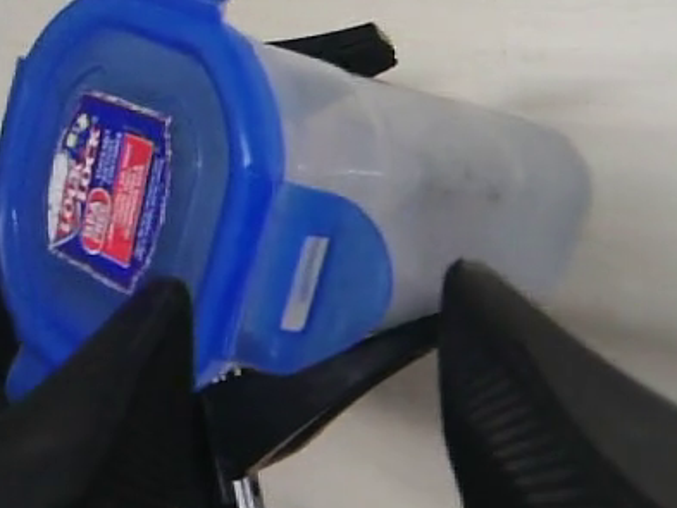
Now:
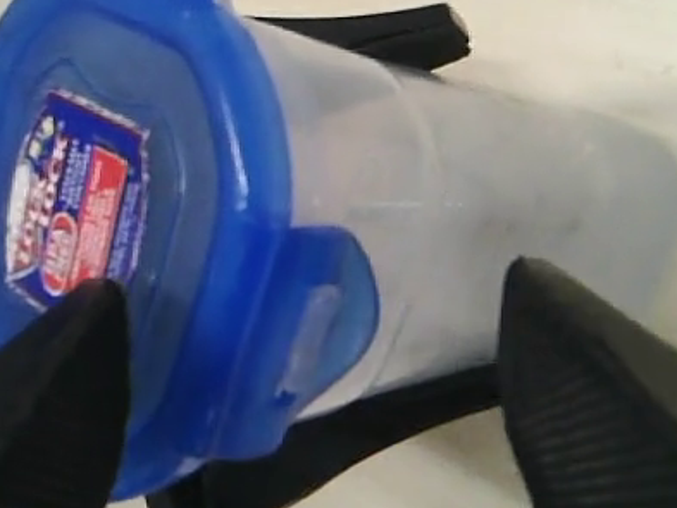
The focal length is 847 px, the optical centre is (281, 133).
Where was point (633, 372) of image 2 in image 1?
on the gripper
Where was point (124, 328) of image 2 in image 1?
on the gripper
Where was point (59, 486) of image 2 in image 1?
on the gripper
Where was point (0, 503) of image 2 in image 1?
on the gripper
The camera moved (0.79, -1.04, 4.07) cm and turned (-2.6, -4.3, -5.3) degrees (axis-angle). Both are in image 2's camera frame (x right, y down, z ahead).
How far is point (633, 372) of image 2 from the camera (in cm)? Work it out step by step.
In image 1: it moves with the camera, so can't triangulate
Estimated depth ≈ 8.4 cm
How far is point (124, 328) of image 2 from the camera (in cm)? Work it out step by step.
In image 1: it moves with the camera, so can't triangulate
Estimated depth ≈ 11.4 cm
